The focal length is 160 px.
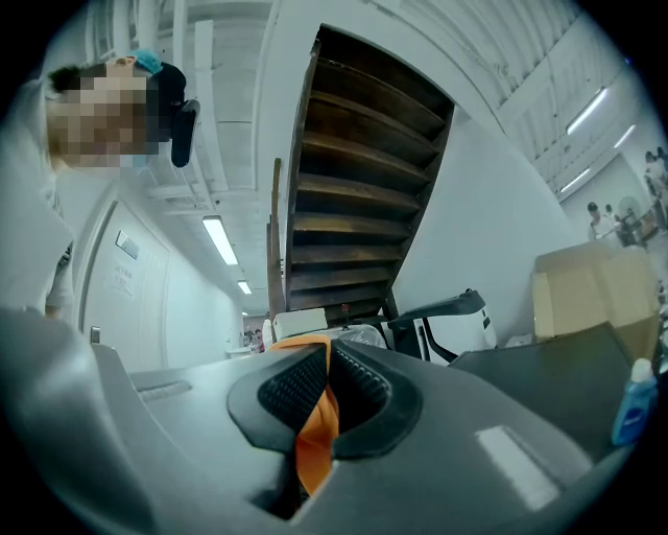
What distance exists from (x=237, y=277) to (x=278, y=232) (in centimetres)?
297.3

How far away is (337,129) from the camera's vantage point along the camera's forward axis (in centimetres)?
82.1

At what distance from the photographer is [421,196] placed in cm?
130.5

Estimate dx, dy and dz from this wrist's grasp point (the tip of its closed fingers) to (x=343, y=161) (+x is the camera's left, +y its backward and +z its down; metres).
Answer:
(-0.081, -0.822, -0.731)

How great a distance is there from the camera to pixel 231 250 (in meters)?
1.954

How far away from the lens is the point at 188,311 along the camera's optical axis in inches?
65.98

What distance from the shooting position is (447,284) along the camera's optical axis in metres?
1.159

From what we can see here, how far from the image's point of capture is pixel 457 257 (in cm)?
106.8

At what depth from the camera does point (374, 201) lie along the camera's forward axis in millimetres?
1124

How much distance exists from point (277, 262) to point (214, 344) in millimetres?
2344

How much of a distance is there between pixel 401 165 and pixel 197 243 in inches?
116.34

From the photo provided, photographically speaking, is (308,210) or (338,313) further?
(338,313)

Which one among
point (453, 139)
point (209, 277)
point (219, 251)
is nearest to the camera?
point (453, 139)

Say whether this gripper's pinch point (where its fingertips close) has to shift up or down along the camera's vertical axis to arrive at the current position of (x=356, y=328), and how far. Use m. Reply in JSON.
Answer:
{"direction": "down", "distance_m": 0.243}

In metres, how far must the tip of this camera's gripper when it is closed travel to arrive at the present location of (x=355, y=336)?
0.621

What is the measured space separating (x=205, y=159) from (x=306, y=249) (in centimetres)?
109.1

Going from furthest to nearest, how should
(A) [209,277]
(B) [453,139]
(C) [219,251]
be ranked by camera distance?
(A) [209,277] → (C) [219,251] → (B) [453,139]

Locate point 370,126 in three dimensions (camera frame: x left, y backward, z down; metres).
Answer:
(-0.246, -0.829, -0.905)

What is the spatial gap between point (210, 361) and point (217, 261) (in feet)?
6.182

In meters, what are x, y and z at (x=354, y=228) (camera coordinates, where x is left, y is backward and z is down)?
(-0.170, -1.213, -0.284)

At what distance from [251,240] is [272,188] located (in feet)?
4.811

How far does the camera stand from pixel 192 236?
1919mm

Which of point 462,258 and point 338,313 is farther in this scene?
point 338,313

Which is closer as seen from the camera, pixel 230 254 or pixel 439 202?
pixel 439 202

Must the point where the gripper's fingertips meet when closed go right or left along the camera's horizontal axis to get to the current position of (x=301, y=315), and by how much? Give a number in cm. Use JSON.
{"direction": "left", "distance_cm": 20.2}

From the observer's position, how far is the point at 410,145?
0.983 m

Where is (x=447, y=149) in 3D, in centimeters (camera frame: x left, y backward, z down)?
(-98.8, -100.0, -98.7)
